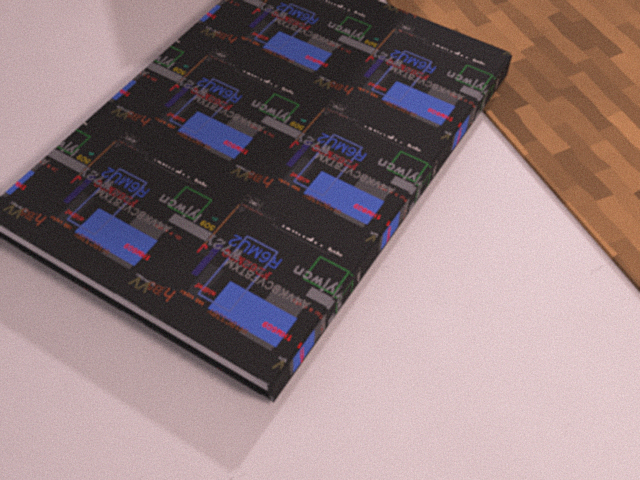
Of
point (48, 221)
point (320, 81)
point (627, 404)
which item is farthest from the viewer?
point (320, 81)

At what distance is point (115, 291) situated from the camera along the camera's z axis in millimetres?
256

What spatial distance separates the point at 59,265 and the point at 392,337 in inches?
4.68

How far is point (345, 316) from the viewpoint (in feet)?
0.879

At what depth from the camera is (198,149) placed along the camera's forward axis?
0.293m

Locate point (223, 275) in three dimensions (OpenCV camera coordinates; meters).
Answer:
(-0.032, 0.012, 0.260)

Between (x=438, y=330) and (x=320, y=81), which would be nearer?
(x=438, y=330)

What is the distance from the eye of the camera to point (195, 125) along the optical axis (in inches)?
11.84

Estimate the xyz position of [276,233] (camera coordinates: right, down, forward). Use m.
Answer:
(-0.015, -0.002, 0.271)

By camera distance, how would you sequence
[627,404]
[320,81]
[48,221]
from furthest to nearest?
[320,81] > [48,221] > [627,404]

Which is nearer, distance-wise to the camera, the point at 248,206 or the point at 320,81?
the point at 248,206

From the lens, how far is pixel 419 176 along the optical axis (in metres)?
0.287

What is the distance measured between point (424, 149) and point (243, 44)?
9.3 centimetres

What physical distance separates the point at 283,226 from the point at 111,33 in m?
0.145

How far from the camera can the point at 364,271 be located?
0.273 meters

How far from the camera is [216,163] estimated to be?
28.9 cm

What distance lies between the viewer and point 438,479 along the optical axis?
0.235 meters

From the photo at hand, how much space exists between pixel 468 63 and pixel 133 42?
149mm

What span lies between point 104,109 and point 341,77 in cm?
9.5

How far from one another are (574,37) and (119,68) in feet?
0.668

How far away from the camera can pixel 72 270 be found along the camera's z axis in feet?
0.886

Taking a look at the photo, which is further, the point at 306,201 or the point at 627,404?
the point at 306,201

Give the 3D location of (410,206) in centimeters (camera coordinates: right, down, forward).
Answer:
(3.4, -1.2, 28.9)
